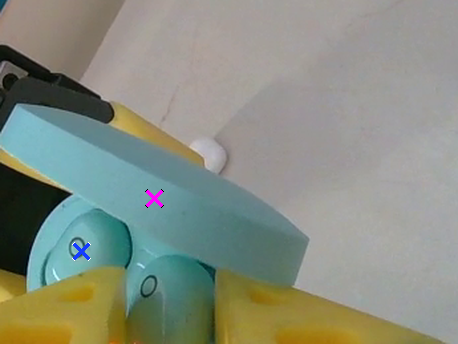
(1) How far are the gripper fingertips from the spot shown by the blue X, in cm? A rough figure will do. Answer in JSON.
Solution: {"estimate_cm": 2}
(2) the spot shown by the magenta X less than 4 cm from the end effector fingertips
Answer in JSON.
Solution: {"estimate": true}
